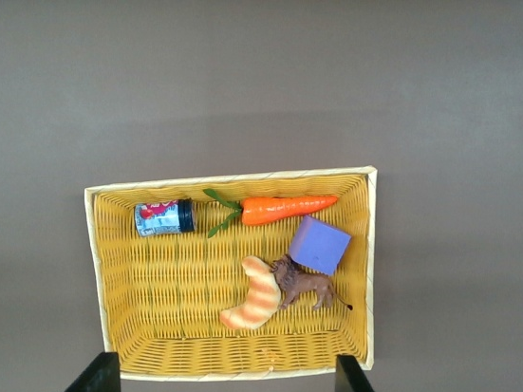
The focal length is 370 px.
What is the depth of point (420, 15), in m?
0.509
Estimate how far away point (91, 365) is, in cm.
13.5
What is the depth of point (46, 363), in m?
0.595
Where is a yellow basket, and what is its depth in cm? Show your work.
Position in the image: (235, 370)
Edge pixels: (97, 286), (372, 268)
Span in pixels = √((372 - 97)² + (286 - 268)²) = 276 px
Actual span ≈ 37.7 cm
Distance = focal length · actual span / span in pixels = 370 · 37.7 / 276 = 50.5 cm
